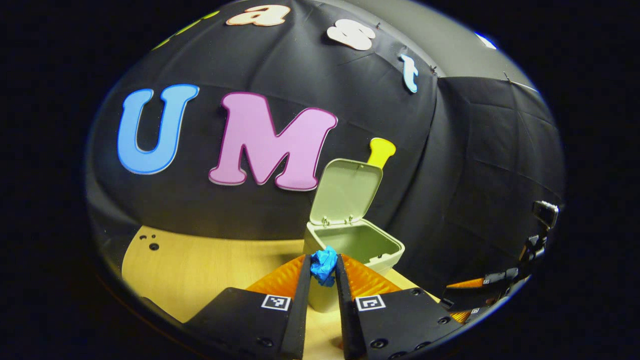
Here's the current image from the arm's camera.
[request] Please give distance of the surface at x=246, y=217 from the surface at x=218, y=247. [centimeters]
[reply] 19.9 cm
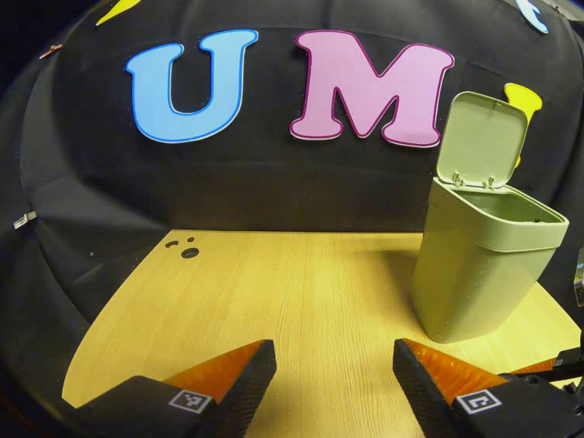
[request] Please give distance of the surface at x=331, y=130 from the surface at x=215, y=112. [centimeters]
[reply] 25.8 cm
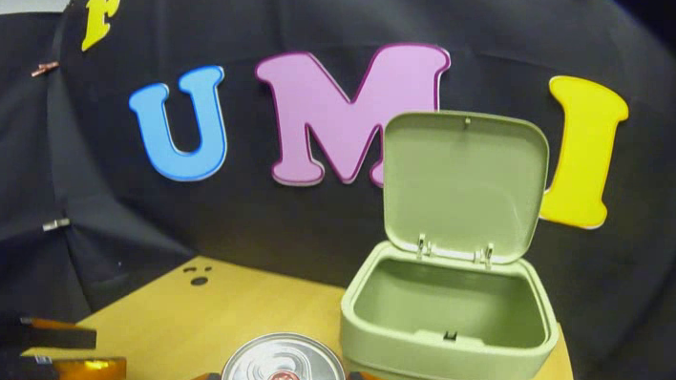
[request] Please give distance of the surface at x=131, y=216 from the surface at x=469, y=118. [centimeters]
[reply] 98.0 cm
